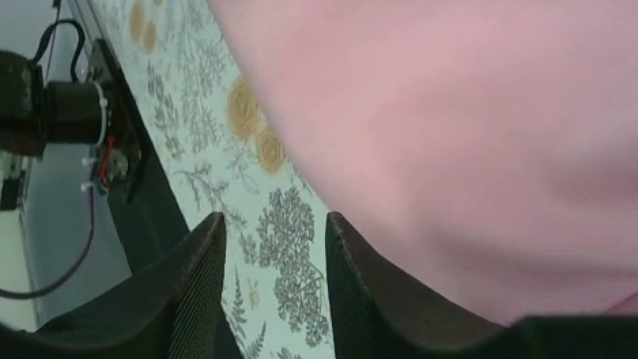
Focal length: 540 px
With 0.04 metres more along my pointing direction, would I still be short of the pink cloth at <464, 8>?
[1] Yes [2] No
1
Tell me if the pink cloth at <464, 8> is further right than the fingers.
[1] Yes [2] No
1
